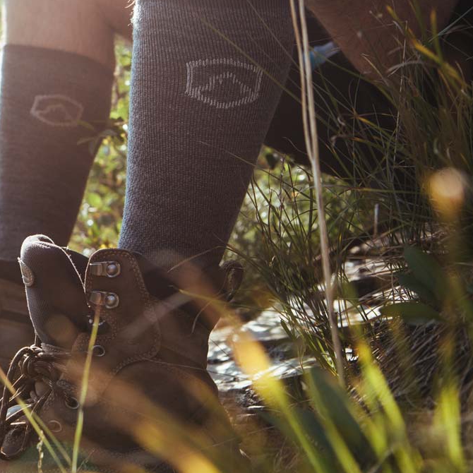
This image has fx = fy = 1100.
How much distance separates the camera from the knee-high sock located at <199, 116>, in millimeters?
It's about 797 millimeters away.
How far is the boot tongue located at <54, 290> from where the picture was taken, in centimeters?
That's 80.6 centimeters.
